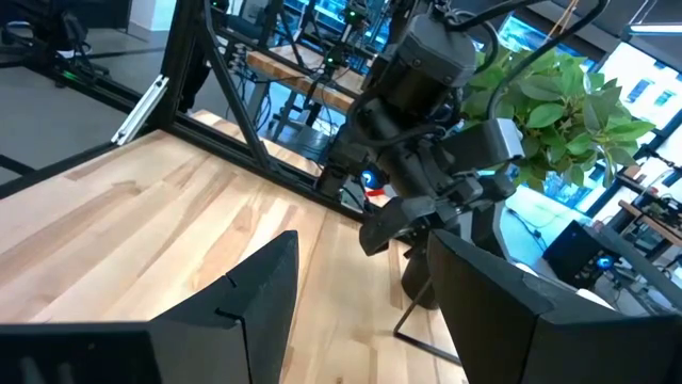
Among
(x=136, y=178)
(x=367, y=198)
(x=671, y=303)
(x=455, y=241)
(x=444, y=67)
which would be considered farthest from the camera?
(x=671, y=303)

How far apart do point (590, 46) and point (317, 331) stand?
16.844 ft

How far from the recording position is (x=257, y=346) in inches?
2.54

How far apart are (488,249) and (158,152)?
57.4cm

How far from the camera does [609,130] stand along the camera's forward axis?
36.3cm

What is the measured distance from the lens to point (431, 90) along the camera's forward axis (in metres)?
0.272

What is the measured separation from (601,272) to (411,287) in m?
3.353

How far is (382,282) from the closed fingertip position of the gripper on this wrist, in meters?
0.505

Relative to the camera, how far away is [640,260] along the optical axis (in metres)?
2.847

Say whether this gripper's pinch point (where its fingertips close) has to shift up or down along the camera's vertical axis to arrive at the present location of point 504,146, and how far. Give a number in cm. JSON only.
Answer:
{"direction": "up", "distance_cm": 4.9}

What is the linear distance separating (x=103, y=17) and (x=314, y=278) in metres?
4.140

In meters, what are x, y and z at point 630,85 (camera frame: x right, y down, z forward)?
(3.632, -1.278, 4.253)

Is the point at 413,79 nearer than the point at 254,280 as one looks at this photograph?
No

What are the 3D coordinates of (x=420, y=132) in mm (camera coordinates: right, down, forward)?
(70, -48, 294)

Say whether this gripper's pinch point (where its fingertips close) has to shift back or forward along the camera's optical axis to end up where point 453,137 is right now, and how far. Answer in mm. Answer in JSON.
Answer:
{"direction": "forward", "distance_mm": 171}

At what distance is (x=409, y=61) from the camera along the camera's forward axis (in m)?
0.260

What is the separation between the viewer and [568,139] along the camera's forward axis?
1.264 ft

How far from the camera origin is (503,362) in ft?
0.230

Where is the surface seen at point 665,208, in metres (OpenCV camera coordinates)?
(2.947, 0.179, 3.081)

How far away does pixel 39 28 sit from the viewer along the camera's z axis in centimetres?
63.7

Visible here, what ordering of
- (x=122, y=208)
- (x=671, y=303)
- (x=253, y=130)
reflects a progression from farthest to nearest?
(x=671, y=303)
(x=253, y=130)
(x=122, y=208)

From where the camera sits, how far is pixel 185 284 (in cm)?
41.7

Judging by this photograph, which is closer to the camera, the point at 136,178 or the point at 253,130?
the point at 136,178

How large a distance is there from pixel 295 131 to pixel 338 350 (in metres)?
2.841

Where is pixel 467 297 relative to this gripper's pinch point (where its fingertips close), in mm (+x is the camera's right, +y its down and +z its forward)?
(21, 8, -26)

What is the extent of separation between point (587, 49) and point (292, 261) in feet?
17.428

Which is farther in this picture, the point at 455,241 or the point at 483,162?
the point at 483,162
